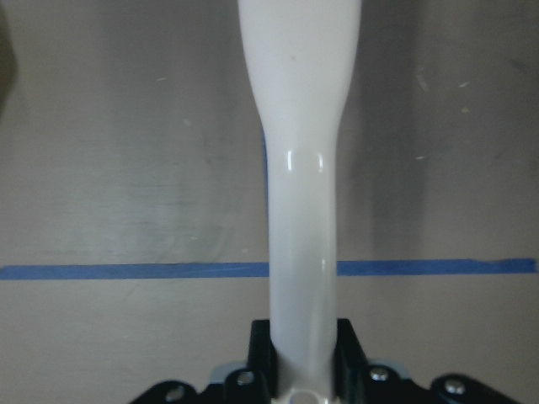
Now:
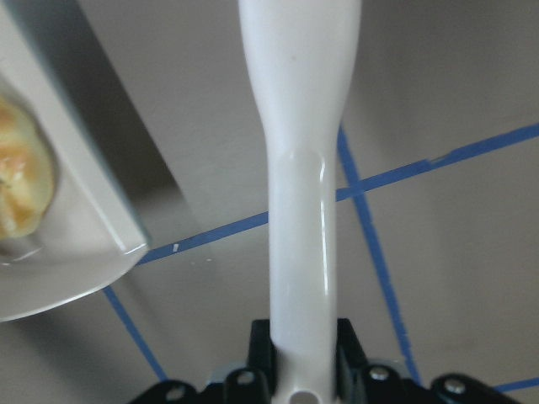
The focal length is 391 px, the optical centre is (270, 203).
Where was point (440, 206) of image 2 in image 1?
out of view
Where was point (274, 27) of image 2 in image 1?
moved
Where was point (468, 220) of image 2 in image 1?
[20, 341]
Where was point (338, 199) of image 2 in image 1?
out of view
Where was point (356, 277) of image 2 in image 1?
out of view
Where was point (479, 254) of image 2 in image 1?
[33, 381]
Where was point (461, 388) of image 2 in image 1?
on the gripper
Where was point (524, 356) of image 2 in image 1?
out of view
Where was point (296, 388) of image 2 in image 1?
moved
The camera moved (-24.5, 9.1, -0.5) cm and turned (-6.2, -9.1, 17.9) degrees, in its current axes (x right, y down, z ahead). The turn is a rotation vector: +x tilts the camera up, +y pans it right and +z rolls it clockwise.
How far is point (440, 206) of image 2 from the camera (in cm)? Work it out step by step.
Match in image 1: out of view, so can't triangulate
Depth ≈ 29.7 cm
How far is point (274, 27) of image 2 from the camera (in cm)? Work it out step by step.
Match in image 1: it moved, so can't triangulate
Depth ≈ 12.1 cm
